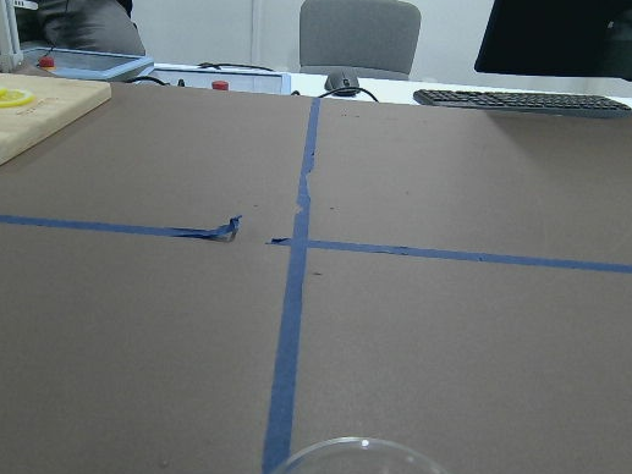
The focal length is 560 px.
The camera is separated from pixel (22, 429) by 21 centimetres.
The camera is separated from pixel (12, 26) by 67 centimetres.
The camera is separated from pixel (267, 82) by 111 centimetres.
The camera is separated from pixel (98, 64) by 115 centimetres.
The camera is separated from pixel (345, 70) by 214 centimetres.
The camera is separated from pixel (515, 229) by 41 centimetres.
